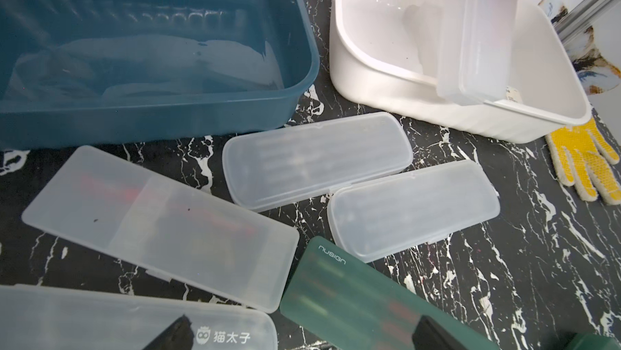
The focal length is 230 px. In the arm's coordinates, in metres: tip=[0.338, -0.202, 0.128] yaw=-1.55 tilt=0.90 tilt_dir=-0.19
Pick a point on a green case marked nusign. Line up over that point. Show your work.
Green case marked nusign: pixel (358, 300)
Going straight down, the gripper lands at: (272, 315)
Offset right in the image ≈ 0.070 m
Offset up in the image ≈ 0.011 m
Image right, in the arm's axes = (cos(yaw), sin(yaw)) = (cos(-1.55), sin(-1.55)) = (0.021, -1.000)
Image up, in the arm's axes = (-sin(yaw), cos(yaw)) = (1.000, 0.021)
Move = offset right · image right + offset up · image up = 0.070 · (0.021, -1.000) + 0.011 · (1.000, 0.021) = (0.012, -0.070) m
Target = tip + move = (0.338, -0.202) + (0.012, -0.070) = (0.350, -0.272) m
Distance to move = √(0.012² + (-0.070)²) = 0.071 m
Lined up before the move (within 0.02 m)? 0.071 ≥ 0.02, so no
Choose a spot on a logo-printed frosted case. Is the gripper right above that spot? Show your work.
Logo-printed frosted case: pixel (90, 337)
Going straight down, the gripper lands at: (272, 315)
Offset right in the image ≈ -0.130 m
Offset up in the image ≈ -0.011 m
Image right, in the arm's axes = (cos(yaw), sin(yaw)) = (cos(-1.55), sin(-1.55)) = (0.021, -1.000)
Image up, in the arm's axes = (-sin(yaw), cos(yaw)) = (1.000, 0.021)
Move = offset right · image right + offset up · image up = -0.130 · (0.021, -1.000) + (-0.011) · (1.000, 0.021) = (-0.014, 0.130) m
Target = tip + move = (0.338, -0.202) + (-0.014, 0.130) = (0.324, -0.072) m
Distance to move = √((-0.014)² + 0.130²) = 0.131 m
Lined up (within 0.02 m)? 0.131 ≥ 0.02, so no
